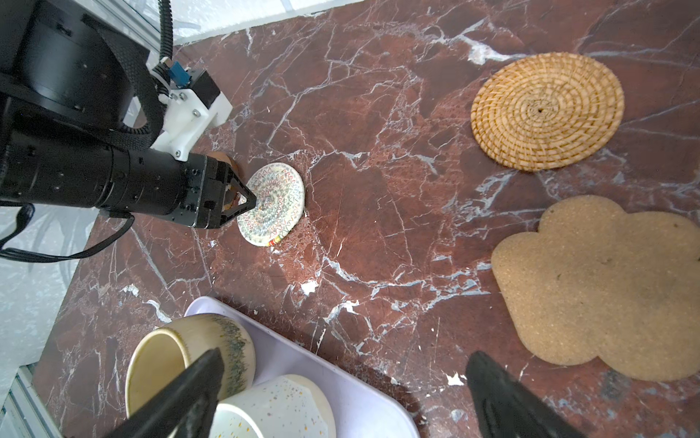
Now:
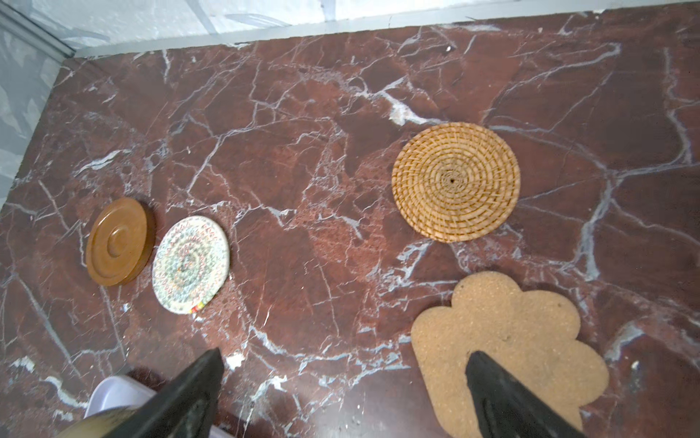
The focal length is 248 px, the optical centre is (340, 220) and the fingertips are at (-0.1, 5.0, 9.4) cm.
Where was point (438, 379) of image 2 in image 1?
[523, 301]
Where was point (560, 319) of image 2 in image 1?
[677, 239]
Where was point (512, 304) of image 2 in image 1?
[614, 226]
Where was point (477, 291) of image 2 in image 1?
[570, 215]
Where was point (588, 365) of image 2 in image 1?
out of view
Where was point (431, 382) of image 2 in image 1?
[514, 304]
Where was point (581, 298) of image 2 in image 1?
out of view
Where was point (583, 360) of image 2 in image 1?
out of view
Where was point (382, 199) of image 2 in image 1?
[460, 136]
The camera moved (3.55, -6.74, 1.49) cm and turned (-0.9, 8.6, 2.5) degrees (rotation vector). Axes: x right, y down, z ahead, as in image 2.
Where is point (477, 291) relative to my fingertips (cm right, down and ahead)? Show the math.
Match in image 1: (570, 215)
Lens distortion: small
Corrected for the turn = (570, 215) rotated by (0.9, -8.6, -2.5) degrees = (509, 204)
Disparity in y = 204 − 291 = -87 px
Pixels from centre = 204 − 220 = -16 px
Depth = (focal length × move down − pixels from centre × move ahead) ÷ disparity = (248 × (-6.74) − (-16) × 1.49) ÷ (-87) = (-1671.52 − (-23.84)) ÷ (-87) = -1647.68 ÷ (-87) = 18.9 cm
Right of the camera ≈ 10.4 cm
Down from the camera ≈ 5.1 cm
From the fingertips = (right, down, depth) − fingertips = (10.4, 5.1, 18.9) − (-0.1, 5.0, 9.4) = (10.5, 0.1, 9.5) cm
Between the fingers? no
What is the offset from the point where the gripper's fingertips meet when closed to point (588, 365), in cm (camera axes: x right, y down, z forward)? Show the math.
Match in image 1: out of view, so can't triangulate
Depth by eye ≈ 17.0 cm
Right of the camera ≈ 17.1 cm
Down from the camera ≈ 9.4 cm
From the fingertips = (right, down, depth) − fingertips = (17.1, 9.4, 17.0) − (-0.1, 5.0, 9.4) = (17.2, 4.4, 7.6) cm
Between the fingers? no
